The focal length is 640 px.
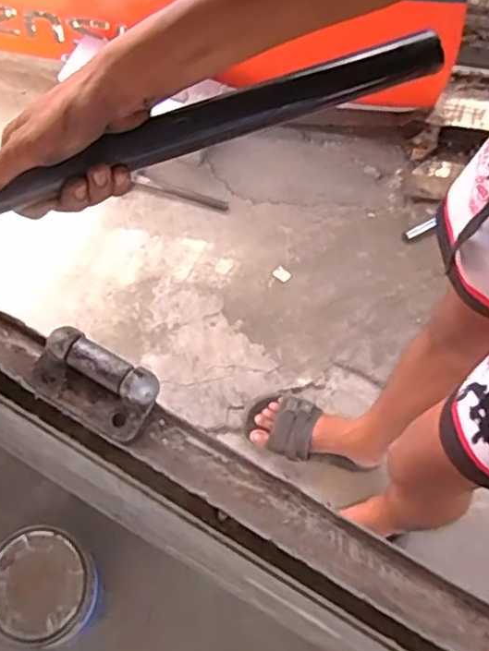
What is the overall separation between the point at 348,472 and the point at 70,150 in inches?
38.91

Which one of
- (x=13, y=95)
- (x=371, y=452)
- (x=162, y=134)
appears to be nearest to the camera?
(x=162, y=134)

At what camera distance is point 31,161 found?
0.384 meters

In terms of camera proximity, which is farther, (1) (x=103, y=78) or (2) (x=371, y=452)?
(2) (x=371, y=452)

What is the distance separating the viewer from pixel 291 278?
4.609 feet

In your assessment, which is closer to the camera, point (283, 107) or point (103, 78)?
point (103, 78)

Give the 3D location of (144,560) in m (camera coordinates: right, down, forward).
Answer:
(-0.184, 0.416, 1.197)

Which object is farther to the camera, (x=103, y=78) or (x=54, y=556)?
(x=54, y=556)

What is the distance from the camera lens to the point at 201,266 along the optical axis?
1.407 m

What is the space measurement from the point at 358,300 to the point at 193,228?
391mm

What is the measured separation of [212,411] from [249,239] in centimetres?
40.8

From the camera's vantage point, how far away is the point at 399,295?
1406mm

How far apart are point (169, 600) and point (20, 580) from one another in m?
0.322

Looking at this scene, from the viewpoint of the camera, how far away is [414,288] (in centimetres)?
141.1

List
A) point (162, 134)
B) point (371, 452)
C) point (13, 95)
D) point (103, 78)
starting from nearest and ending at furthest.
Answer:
point (103, 78), point (162, 134), point (371, 452), point (13, 95)

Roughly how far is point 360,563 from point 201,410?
2.739ft

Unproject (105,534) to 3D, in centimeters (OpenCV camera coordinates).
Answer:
(-25.5, 37.3, 119.4)

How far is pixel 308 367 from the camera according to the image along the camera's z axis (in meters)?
1.322

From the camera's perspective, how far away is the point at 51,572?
3.151ft

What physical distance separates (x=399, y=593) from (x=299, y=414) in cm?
78.3

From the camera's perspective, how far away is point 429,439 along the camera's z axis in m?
0.747

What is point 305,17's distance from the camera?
15.70 inches

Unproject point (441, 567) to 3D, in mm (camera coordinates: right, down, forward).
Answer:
(344, 424, 1250)
